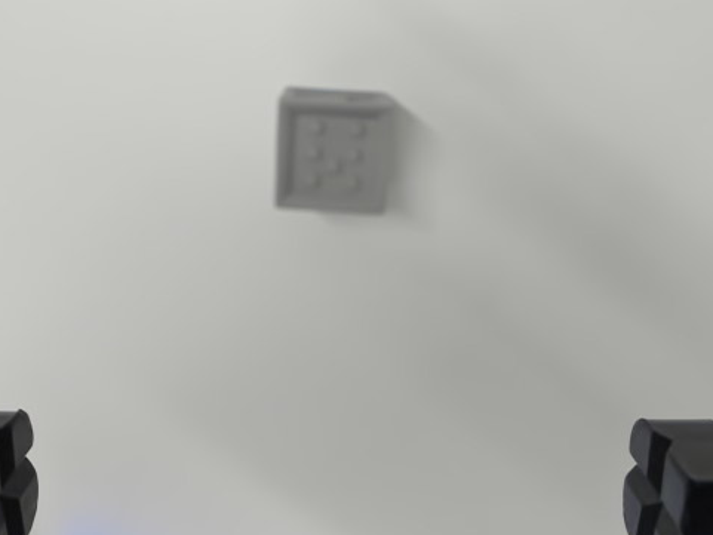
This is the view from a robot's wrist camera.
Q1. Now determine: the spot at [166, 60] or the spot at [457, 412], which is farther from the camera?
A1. The spot at [457, 412]

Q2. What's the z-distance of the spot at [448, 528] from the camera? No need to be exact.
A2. 19 in

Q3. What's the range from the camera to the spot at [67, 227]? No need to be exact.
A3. 16 in

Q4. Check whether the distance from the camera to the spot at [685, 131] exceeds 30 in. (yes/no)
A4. No

